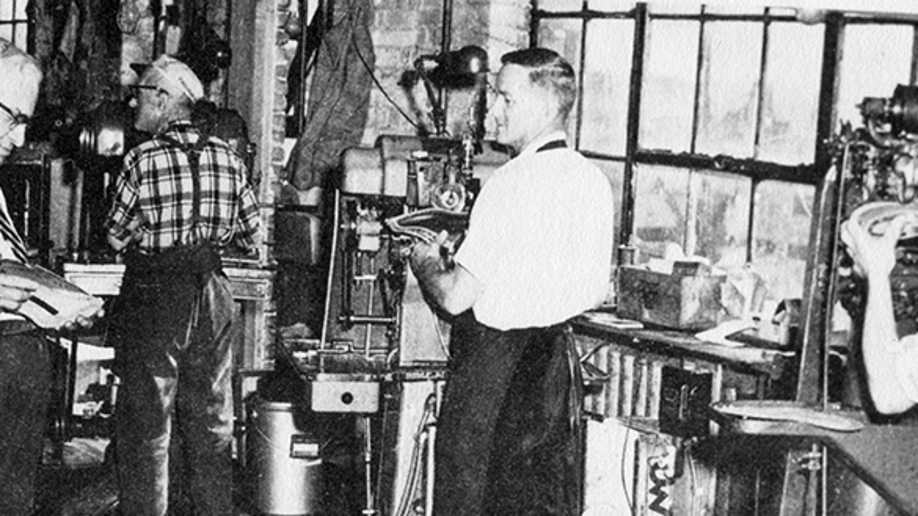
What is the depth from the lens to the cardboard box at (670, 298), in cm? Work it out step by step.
Edges: (616, 297), (723, 306)
True span across the line of sight ~ 37.1 cm
Apparent span = sqrt((723 - 616)**2 + (306 - 297)**2) = 107 px
Focal length ~ 1380 px
Depth = focal length * true span / apparent span = 1380 * 37.1 / 107 = 478.5 cm
